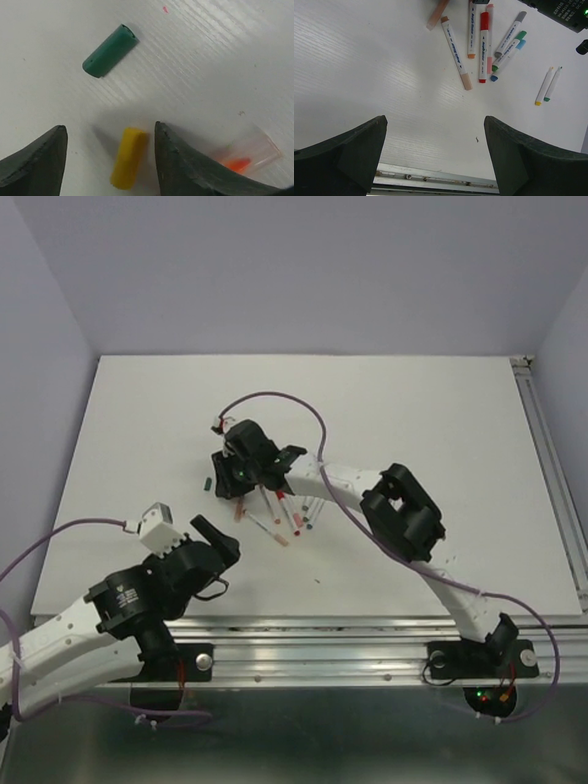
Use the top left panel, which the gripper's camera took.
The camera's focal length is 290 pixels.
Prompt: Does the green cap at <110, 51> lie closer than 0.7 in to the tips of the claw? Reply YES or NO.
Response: NO

